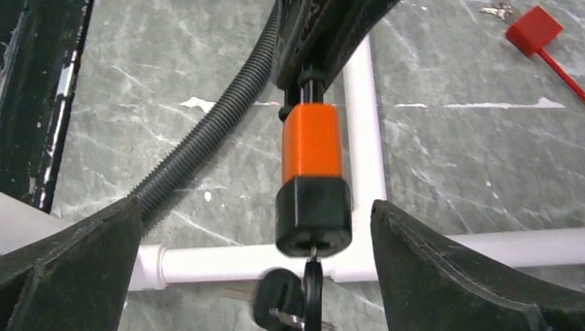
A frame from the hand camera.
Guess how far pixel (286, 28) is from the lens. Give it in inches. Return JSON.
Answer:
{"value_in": 6.2}
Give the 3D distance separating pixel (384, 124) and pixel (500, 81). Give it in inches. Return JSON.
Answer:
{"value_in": 4.3}
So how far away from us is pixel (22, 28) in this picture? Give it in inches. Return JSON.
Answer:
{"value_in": 16.6}
